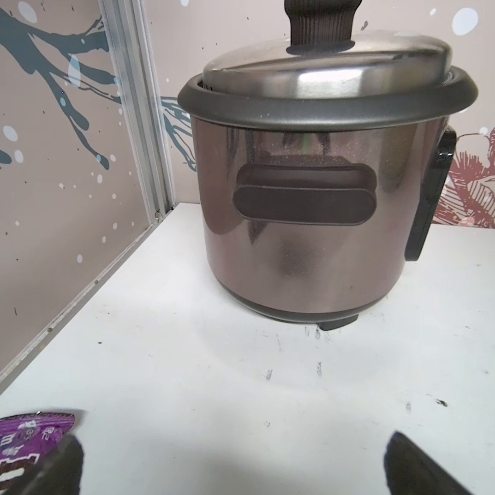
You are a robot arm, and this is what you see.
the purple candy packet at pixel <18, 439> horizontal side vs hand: left
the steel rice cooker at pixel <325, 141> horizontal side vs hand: right
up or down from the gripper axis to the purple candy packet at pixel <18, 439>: down
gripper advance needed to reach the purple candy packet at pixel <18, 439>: 2.8 inches
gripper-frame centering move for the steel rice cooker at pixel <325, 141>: 2.1 inches right, then 2.8 inches up
